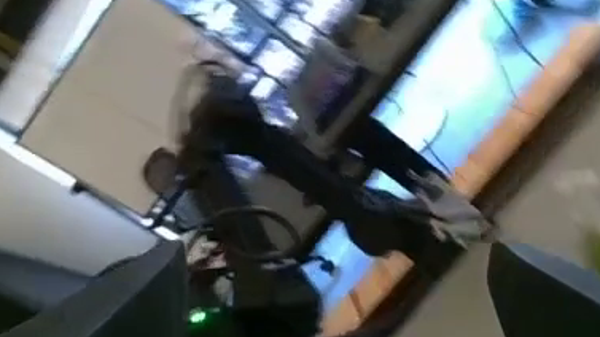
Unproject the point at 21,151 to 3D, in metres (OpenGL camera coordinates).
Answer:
(-1.801, 0.108, -3.315)

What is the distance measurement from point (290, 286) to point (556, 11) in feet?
8.48

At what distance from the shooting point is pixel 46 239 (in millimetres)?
3428

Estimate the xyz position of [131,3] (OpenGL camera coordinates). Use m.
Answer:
(-1.014, 0.990, -3.096)

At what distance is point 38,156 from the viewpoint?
3208 millimetres

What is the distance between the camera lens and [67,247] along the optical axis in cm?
345.1

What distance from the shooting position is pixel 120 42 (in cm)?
312.2

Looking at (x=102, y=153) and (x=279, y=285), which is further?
(x=102, y=153)

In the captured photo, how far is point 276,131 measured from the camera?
611mm

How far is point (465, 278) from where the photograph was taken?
688mm

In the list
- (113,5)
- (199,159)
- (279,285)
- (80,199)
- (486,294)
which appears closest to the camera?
(279,285)

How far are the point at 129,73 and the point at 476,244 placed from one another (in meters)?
2.84

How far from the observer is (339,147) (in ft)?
3.36

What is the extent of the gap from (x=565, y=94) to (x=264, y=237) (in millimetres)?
490

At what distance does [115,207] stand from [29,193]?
581 mm

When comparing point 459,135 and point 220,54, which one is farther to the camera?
point 220,54

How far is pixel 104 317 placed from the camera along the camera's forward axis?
2.75 inches

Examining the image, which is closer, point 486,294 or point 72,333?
point 72,333

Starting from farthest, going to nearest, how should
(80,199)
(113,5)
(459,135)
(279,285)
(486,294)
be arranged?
(80,199) > (113,5) > (459,135) > (486,294) > (279,285)

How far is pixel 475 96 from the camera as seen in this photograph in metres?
2.68

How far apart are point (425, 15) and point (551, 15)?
75.04 inches

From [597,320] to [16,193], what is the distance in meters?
3.80

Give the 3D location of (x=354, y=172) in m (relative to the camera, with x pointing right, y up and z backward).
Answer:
(0.111, -0.008, -1.059)
